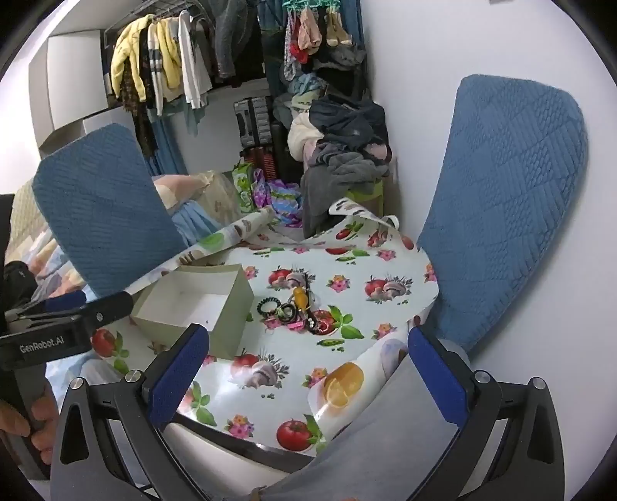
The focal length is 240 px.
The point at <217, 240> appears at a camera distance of 27 in.
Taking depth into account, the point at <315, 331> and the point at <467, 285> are 13 in apart.
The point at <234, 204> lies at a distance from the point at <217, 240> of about 20 in.
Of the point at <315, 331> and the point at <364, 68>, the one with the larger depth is the point at <364, 68>.
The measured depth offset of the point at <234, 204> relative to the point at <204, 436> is 31 in.
